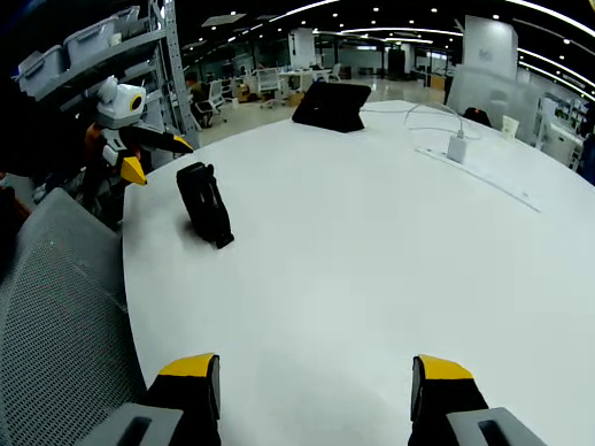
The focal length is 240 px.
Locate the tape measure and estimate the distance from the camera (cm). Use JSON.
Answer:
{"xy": [205, 202], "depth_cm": 27.9}

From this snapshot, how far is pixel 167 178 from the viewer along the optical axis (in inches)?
18.80

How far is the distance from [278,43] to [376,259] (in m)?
6.291

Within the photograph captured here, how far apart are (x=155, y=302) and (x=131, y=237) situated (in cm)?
16.6

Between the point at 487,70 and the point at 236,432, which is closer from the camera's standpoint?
the point at 236,432

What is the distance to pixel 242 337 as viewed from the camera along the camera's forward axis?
0.189 metres

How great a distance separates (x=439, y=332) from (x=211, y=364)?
17.9cm

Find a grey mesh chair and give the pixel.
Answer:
(51, 338)

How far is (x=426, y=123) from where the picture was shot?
1.990ft

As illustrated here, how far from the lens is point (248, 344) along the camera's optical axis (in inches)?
7.23

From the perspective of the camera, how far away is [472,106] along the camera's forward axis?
827 mm

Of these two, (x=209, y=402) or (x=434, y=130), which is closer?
(x=209, y=402)

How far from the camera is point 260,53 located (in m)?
4.806

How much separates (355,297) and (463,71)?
126.3cm

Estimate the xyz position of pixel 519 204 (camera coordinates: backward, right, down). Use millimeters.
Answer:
(-287, 378, -41)

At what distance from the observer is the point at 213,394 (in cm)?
7.2

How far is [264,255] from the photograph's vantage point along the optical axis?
26.2 cm

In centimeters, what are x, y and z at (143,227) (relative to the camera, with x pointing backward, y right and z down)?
(-34.5, -25.6, 0.3)

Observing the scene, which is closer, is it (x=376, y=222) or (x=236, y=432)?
(x=236, y=432)
